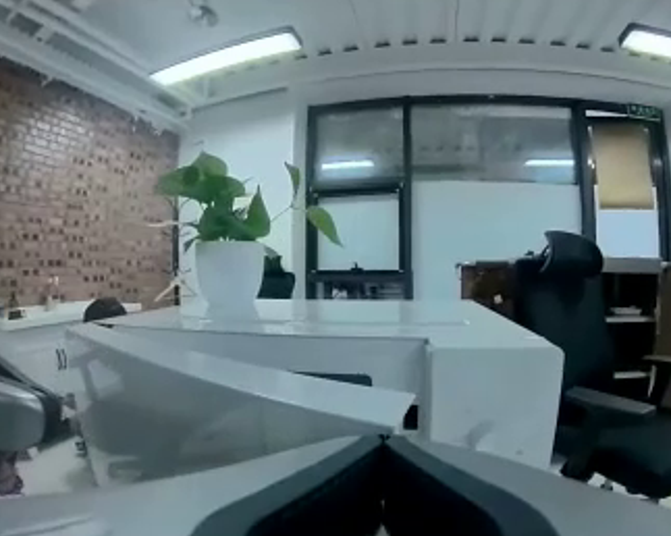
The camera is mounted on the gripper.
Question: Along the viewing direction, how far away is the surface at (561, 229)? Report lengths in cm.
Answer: 233.7 centimeters

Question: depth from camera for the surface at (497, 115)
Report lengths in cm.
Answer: 250.7 centimeters

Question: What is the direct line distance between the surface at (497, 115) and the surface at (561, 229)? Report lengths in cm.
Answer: 120.8 centimeters

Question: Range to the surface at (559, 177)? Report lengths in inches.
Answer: 92.2 inches

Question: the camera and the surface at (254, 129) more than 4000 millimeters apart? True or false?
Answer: False

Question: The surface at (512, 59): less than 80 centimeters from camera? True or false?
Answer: False

